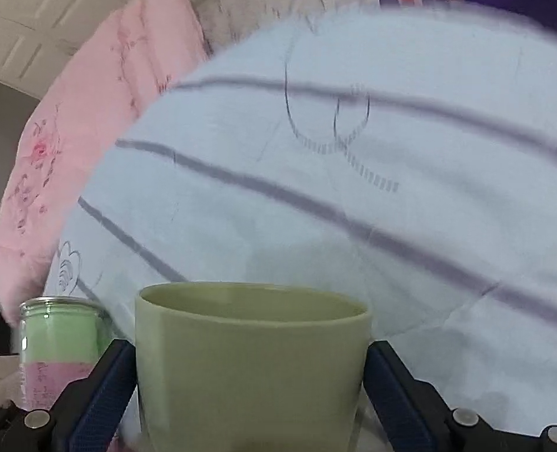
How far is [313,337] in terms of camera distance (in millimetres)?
86

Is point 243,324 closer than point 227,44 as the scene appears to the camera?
Yes

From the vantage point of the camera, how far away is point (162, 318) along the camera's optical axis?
0.088 m

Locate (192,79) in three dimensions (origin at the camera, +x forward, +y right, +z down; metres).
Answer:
(0.264, -0.065, -0.117)

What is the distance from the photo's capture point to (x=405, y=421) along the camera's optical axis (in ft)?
0.265

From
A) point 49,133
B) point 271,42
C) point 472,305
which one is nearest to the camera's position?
point 472,305

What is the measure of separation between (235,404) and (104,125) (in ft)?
2.814

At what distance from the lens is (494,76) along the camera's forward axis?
0.132 m

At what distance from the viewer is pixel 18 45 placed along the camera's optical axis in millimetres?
1372

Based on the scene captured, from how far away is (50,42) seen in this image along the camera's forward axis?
1.448m

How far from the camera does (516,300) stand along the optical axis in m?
0.107

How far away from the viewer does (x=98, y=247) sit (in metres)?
0.276

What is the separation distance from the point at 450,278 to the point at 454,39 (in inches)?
4.60

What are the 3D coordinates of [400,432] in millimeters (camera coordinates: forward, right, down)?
(82, 34, 55)

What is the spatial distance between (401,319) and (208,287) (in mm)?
75

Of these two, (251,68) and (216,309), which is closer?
(216,309)

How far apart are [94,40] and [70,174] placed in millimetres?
634

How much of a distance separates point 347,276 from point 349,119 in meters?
0.076

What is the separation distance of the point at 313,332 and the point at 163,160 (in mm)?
204

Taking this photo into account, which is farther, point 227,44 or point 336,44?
point 227,44

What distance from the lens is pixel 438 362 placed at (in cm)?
11.8

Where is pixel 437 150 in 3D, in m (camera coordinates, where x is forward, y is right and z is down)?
(0.140, 0.067, -0.032)

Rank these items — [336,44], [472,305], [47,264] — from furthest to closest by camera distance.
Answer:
[47,264] → [336,44] → [472,305]
